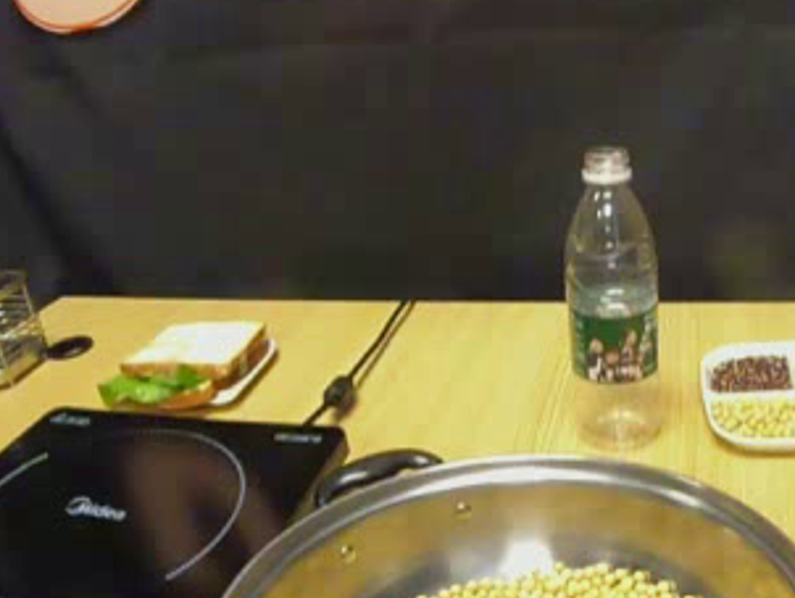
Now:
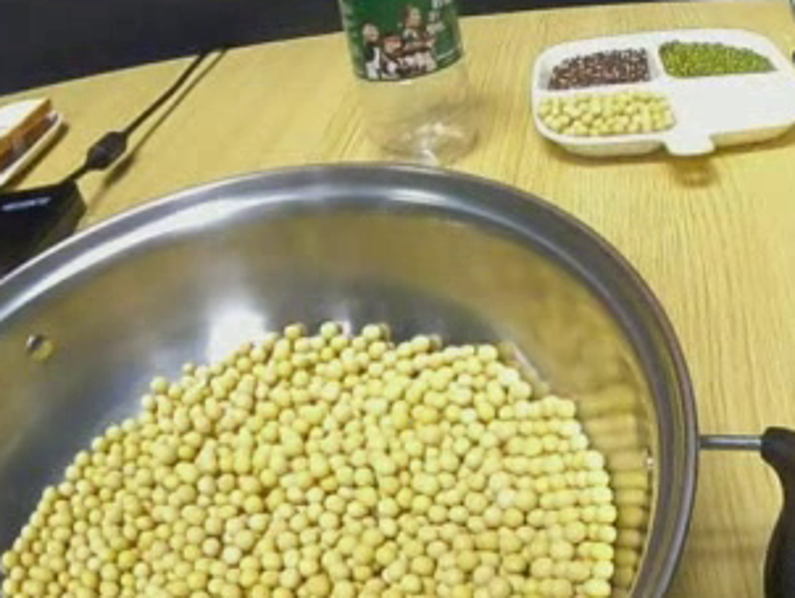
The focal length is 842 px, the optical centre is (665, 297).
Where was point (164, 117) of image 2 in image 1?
[376, 362]
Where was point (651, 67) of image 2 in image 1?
[793, 374]
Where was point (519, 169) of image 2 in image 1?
[696, 456]
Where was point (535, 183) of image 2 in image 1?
[711, 471]
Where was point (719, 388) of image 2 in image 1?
out of view
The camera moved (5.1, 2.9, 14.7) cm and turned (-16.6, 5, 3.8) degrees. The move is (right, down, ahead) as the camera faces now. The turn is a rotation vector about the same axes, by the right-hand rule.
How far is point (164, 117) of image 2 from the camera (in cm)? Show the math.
Same point in image 1: (376, 362)
Lens distortion: too large to triangulate
Depth ≈ 54.0 cm
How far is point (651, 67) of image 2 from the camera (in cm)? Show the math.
Same point in image 1: (793, 374)
Lens distortion: too large to triangulate
Depth ≈ 51.0 cm
